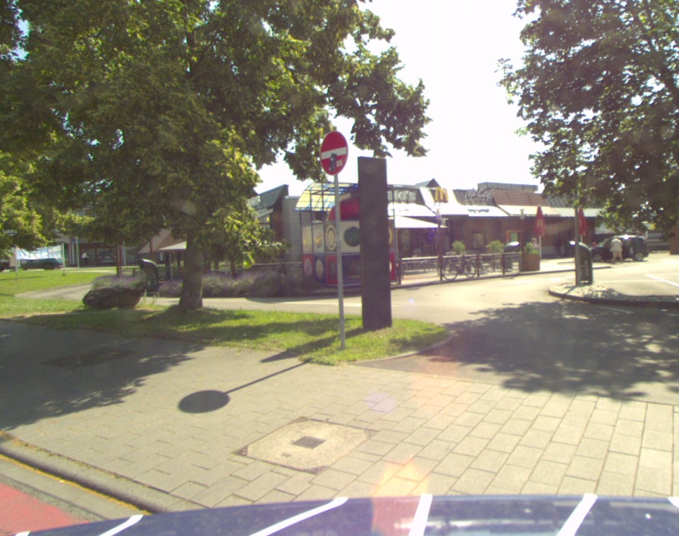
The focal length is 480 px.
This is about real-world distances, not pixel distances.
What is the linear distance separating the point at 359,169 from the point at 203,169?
234 cm

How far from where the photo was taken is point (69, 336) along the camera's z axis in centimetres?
954

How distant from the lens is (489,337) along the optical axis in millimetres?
8148

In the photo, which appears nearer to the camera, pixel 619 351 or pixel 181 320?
pixel 619 351

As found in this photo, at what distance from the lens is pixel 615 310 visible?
35.7 ft

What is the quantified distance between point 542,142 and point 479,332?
592cm

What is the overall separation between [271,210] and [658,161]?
869 inches

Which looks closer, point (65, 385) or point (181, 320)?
point (65, 385)

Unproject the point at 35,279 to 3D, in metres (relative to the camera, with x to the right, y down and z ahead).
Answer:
(-17.71, 0.64, 33.24)

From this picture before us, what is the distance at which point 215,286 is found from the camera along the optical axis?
19353mm

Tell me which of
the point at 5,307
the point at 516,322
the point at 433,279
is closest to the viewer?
the point at 516,322

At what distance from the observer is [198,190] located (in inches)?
264

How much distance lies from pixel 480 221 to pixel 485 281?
615 inches

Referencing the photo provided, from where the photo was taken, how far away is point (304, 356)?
6.67 metres

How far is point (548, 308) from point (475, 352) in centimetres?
547

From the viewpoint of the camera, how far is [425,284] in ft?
61.5

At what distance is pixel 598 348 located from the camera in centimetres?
678

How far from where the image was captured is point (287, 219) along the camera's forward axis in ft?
93.6

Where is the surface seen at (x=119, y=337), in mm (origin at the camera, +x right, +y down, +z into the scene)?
(-3532, 1150, 8978)

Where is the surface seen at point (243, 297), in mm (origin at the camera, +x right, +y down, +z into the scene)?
(-3267, 1061, 18670)

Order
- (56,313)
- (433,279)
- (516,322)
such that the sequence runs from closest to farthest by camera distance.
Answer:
(516,322)
(56,313)
(433,279)

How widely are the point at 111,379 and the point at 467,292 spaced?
11.9m
